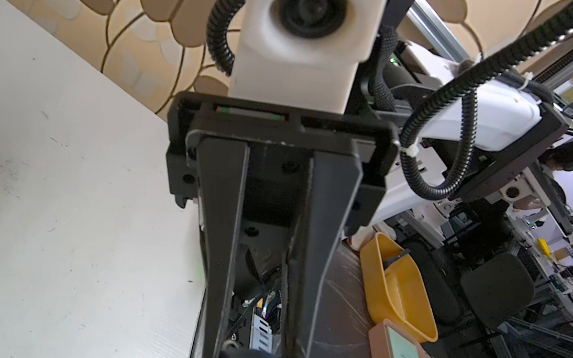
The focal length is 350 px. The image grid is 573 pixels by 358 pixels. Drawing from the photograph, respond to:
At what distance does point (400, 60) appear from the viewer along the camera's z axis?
277 mm

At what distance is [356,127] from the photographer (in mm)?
159

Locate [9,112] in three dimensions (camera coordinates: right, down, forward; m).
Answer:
(-0.373, -0.084, 0.423)

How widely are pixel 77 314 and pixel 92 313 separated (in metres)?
0.017

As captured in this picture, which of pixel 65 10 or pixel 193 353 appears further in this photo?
pixel 65 10

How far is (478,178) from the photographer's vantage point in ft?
1.440

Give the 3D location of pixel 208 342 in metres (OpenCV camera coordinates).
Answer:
(-0.026, 0.050, 0.109)

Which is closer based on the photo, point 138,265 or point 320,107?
point 320,107

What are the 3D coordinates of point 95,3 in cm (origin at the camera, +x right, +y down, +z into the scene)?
(-35.2, -29.8, 61.2)

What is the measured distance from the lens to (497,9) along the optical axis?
25.11 inches

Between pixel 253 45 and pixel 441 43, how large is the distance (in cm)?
61.0

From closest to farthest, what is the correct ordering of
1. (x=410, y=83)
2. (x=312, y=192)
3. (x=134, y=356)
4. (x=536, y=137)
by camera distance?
(x=312, y=192)
(x=410, y=83)
(x=134, y=356)
(x=536, y=137)

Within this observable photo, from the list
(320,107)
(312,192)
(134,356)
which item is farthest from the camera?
(134,356)

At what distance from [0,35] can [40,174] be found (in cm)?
24.3

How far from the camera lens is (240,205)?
13.0cm

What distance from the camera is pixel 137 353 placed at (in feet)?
1.218

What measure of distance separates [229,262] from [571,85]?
0.789 meters

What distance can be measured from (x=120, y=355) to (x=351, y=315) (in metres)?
0.491

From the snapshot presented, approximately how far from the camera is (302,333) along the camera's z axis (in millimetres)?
116

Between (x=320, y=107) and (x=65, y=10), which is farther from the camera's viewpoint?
(x=65, y=10)

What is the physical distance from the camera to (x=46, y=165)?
42.0 centimetres

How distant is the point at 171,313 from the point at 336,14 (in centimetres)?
42.8

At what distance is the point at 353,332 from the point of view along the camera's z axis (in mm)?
696
